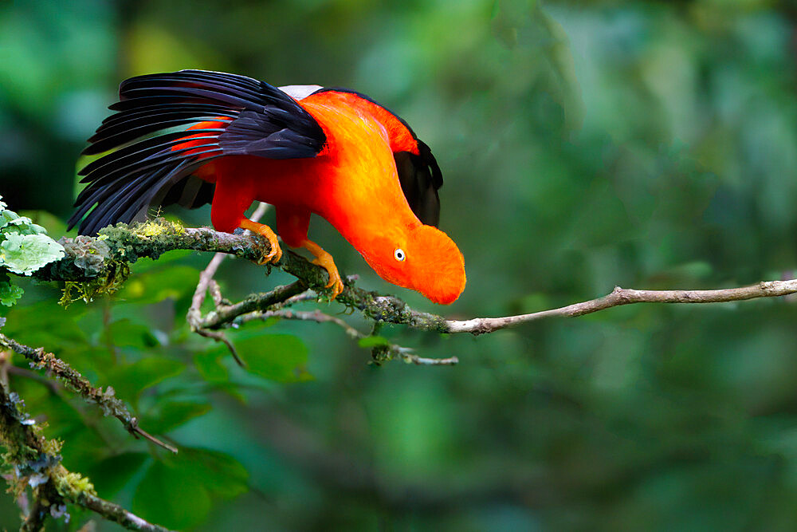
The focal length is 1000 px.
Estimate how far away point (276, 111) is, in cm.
59.2
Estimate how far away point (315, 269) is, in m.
0.650
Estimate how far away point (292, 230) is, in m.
0.689
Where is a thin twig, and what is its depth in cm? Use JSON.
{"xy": [355, 334], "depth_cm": 79.7}
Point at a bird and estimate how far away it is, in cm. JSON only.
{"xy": [276, 171], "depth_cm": 63.4}
